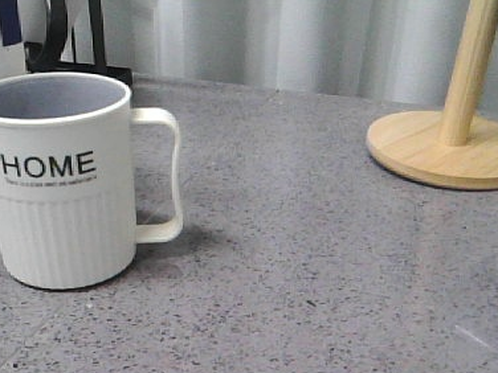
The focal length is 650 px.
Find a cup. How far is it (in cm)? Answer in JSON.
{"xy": [50, 130], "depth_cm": 29.9}
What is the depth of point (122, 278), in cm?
36.7
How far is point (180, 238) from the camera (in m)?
0.406
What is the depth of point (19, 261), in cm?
34.8
